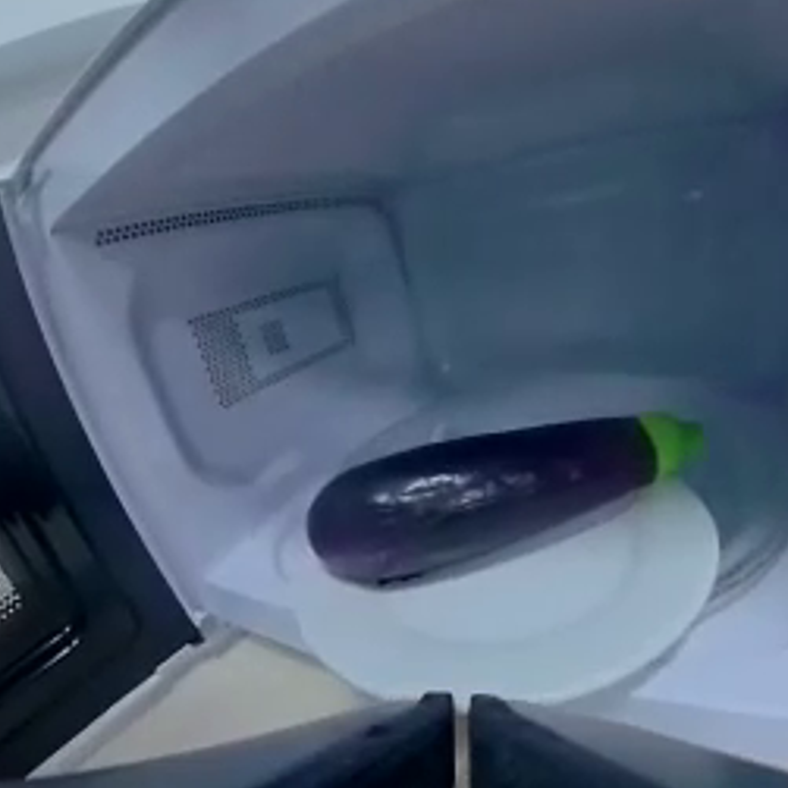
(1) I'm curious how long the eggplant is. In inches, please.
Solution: Around 6.5 inches.
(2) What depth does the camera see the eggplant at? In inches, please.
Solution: Around 6.6 inches.
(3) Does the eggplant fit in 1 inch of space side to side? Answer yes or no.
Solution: No.
